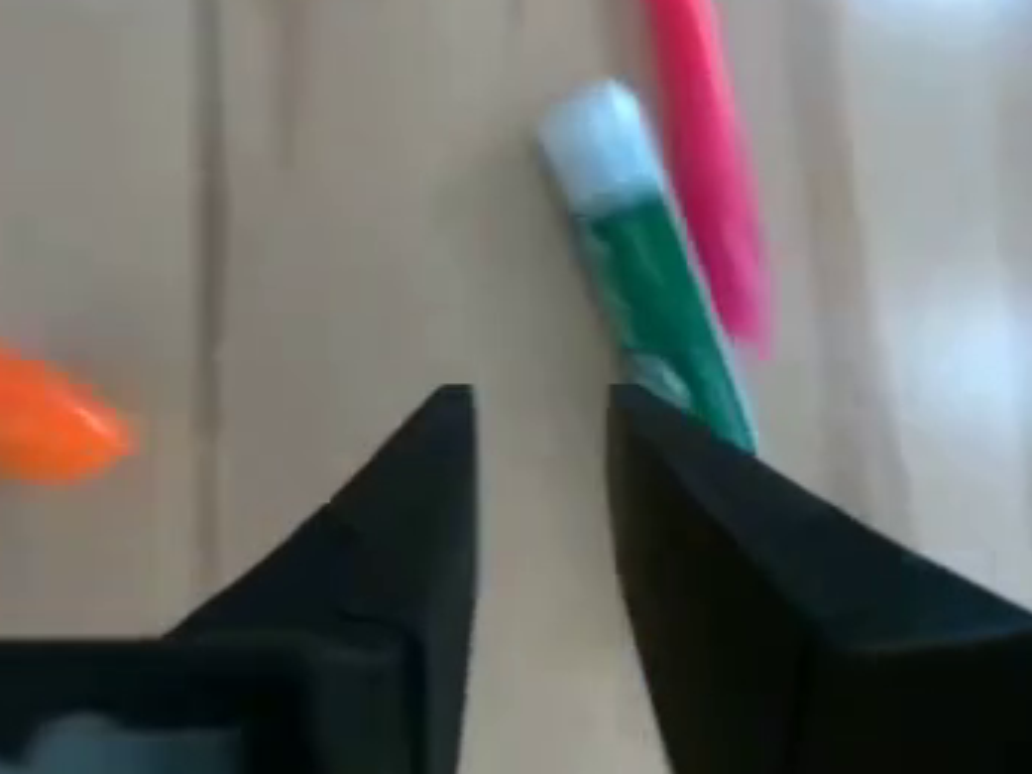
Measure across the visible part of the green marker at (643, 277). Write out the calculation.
Actual size ~ 1.7 cm
Opposite edges: (598, 294), (694, 260)
Size in the image = sqrt((694 - 598)**2 + (294 - 260)**2) = 102 px
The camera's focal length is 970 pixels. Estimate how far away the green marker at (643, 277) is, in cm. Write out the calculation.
Distance = focal length * actual size / size in the image = 970 * 1.7 / 102 = 16.2 cm
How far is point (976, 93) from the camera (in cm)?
21.6
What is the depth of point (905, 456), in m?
0.197
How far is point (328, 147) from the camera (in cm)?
15.9
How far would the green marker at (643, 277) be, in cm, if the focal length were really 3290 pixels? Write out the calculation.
Distance = focal length * actual size / size in the image = 3290 * 1.7 / 102 = 54.8 cm
